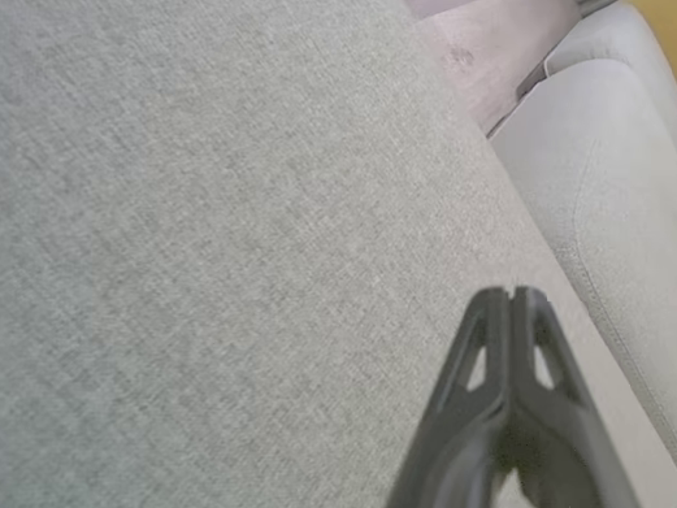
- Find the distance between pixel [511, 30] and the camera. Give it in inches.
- 76.9 inches or so.
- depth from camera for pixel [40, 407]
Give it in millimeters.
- The camera is 136 millimeters from pixel [40, 407].
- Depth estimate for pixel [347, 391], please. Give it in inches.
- 7.5 inches from the camera.
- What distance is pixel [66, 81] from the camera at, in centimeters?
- Its depth is about 16.8 centimeters.
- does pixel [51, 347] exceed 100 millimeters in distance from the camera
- Yes.
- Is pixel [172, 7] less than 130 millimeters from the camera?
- No.
